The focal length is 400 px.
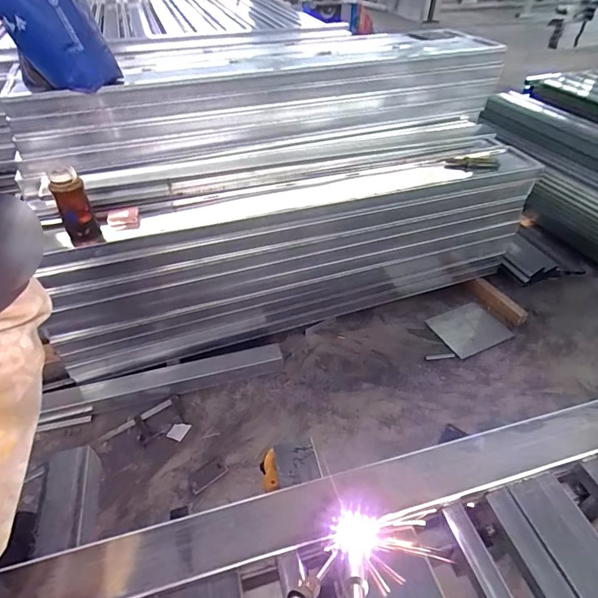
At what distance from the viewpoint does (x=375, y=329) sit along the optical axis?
1851 mm

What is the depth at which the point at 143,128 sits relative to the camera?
1469 millimetres

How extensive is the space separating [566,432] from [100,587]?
1.517 feet

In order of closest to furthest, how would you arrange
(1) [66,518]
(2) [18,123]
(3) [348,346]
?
(1) [66,518] < (2) [18,123] < (3) [348,346]

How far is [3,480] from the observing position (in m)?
0.27

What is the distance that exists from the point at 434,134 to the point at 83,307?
5.212 ft

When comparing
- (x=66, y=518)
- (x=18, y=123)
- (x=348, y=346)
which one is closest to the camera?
(x=66, y=518)

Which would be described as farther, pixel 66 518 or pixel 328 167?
pixel 328 167

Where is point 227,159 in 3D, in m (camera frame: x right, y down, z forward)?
(-0.279, -0.546, 1.569)

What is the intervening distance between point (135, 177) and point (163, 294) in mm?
443

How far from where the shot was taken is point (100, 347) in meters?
1.45

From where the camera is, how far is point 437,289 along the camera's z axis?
198.1 cm

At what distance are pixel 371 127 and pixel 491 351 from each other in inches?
44.05

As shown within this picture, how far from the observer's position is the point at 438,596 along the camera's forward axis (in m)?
0.33

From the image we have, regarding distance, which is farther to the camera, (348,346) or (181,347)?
(348,346)

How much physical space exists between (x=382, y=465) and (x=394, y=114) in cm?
173.6

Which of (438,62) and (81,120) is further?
(438,62)

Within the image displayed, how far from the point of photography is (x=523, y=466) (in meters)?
0.40

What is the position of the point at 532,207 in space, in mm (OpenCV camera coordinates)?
(1399, -546, 2399)

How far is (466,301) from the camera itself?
196.5 centimetres

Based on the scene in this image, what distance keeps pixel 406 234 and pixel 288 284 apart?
519 mm

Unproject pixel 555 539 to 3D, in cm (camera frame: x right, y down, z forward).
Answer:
(23.0, 21.6, 35.9)

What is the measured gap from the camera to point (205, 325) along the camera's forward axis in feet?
5.10
